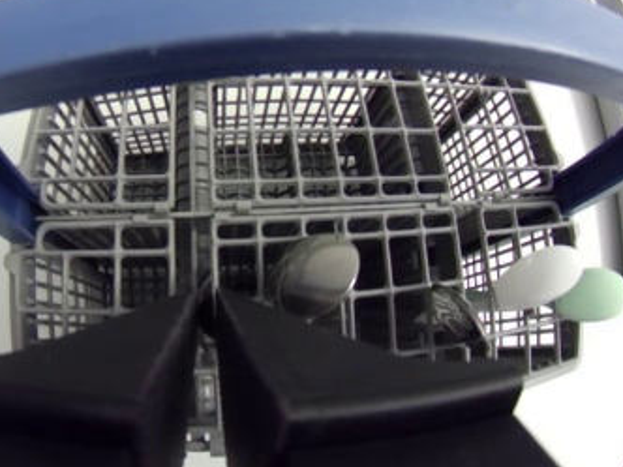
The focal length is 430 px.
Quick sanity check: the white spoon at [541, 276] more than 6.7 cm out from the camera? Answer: yes
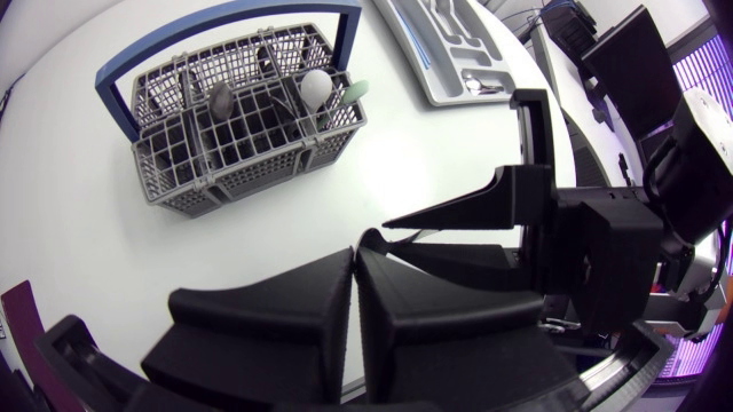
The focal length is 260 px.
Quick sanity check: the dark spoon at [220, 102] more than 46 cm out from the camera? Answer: no
